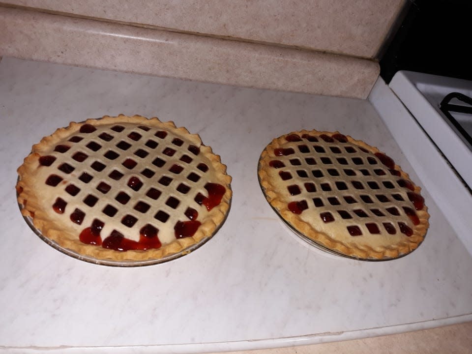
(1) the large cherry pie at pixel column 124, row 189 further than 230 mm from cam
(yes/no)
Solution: Yes
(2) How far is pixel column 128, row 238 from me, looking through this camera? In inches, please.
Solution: 20.9 in
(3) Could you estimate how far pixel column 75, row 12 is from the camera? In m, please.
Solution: 0.660 m
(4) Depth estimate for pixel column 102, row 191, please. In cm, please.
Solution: 56.1 cm
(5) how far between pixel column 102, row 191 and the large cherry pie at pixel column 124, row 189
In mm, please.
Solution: 24 mm
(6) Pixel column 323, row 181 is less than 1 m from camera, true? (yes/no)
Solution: Yes
